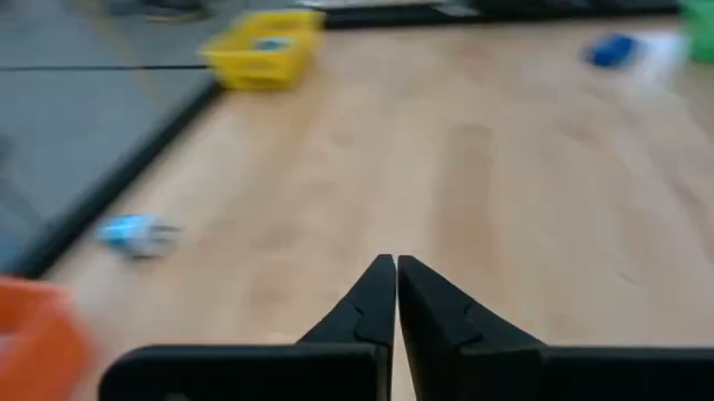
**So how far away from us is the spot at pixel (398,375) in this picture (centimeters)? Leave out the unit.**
20.8

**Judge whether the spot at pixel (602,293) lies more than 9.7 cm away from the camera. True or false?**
True.

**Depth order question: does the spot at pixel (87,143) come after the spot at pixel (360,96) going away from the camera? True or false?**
True.

